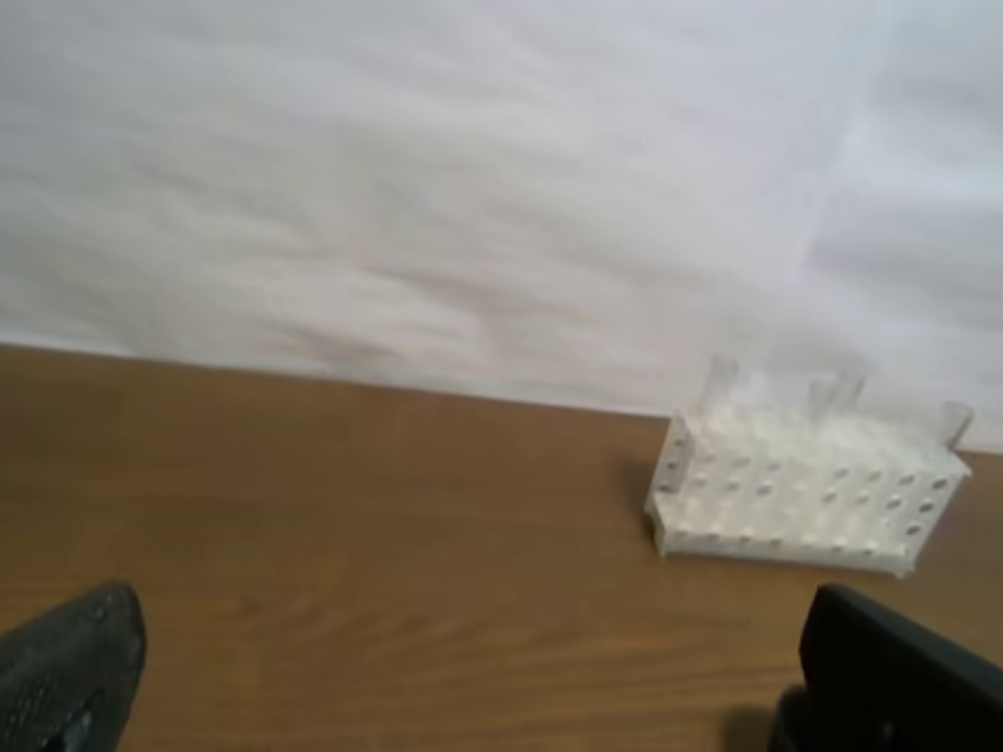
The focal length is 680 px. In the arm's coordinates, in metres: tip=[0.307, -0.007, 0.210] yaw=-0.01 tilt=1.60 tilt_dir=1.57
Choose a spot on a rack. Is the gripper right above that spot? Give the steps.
Rack: pixel (803, 487)
Going straight down, the gripper lands: below the image
Gap right in the image ≈ 0.226 m
Gap up in the image ≈ 0.300 m
Image right, in the arm's axes = (cos(yaw), sin(yaw)) = (cos(-0.01), sin(-0.01)) = (1.000, -0.010)
Image up, in the arm's axes = (-sin(yaw), cos(yaw)) = (0.010, 1.000)
Move = gap right × image right + gap up × image up = 0.226 × (1.000, -0.010) + 0.300 × (0.010, 1.000) = (0.229, 0.298) m
Goal = tip + move = (0.307, -0.007) + (0.229, 0.298) = (0.536, 0.291) m
Distance to move = √(0.229² + 0.298²) = 0.376 m
Lined up (within 0.02 m)? 0.376 ≥ 0.02, so no
